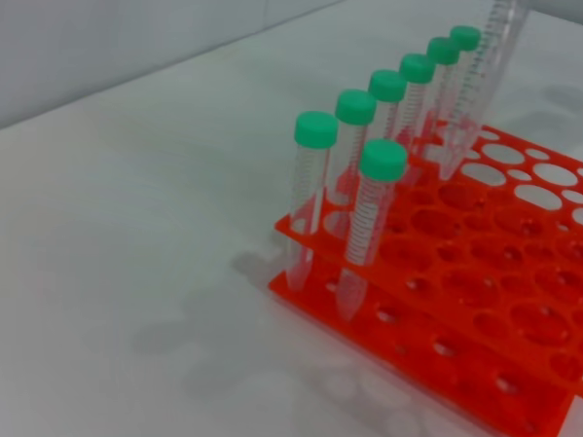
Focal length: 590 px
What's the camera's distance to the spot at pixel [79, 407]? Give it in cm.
Roughly 27.2 centimeters.
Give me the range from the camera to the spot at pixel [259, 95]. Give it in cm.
About 54.1 centimeters from the camera.
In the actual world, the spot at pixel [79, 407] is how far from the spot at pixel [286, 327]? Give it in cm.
About 11.1 centimeters apart.
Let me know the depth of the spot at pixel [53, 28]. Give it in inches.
Depth: 18.0 inches.
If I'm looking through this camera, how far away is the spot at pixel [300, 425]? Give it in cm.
27.8 centimeters from the camera.
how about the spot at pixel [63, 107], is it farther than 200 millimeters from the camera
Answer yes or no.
Yes.
